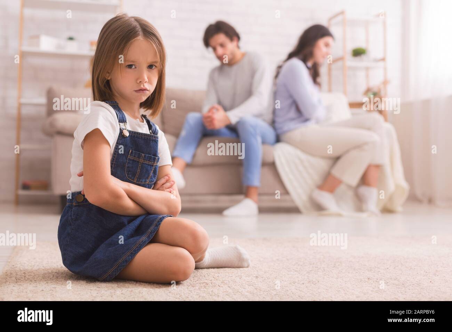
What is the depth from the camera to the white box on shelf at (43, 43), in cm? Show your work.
Opposite edges: (27, 38), (63, 46)
Actual size across the line of sight ≈ 23.6 cm
Apparent size = √((63 - 27)² + (46 - 38)²) = 37 px
Focal length ≈ 470 px
Depth = focal length × actual size / apparent size = 470 × 23.6 / 37 = 299.8 cm
